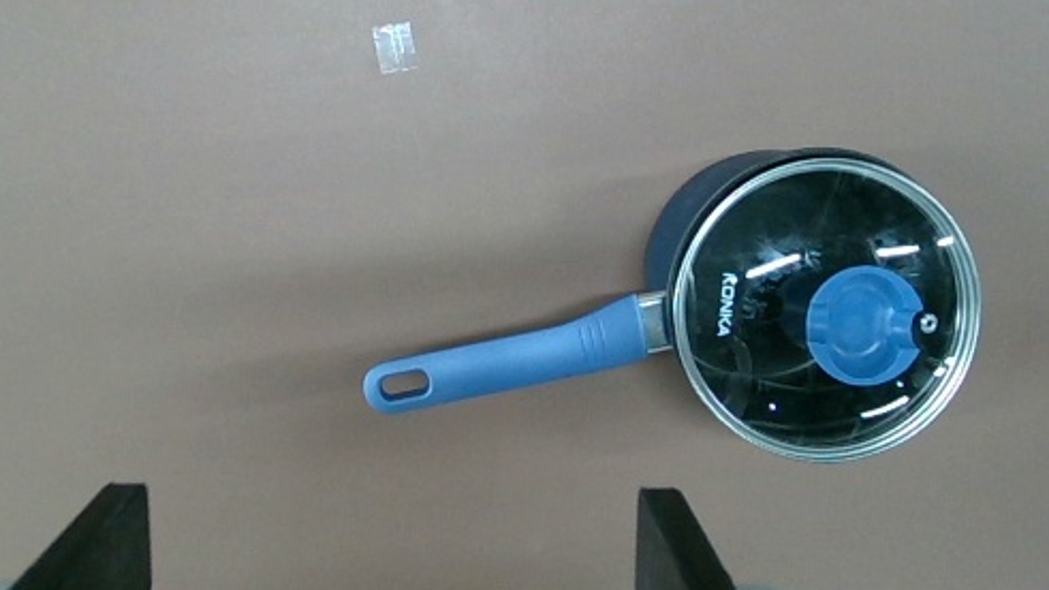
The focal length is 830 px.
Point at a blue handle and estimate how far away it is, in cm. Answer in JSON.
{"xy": [605, 340], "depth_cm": 46.3}
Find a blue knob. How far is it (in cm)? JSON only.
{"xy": [862, 311], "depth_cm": 41.9}
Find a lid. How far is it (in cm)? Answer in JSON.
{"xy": [823, 293], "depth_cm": 42.1}
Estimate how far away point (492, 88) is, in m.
0.536
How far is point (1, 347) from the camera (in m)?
0.549
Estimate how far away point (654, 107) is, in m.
0.537
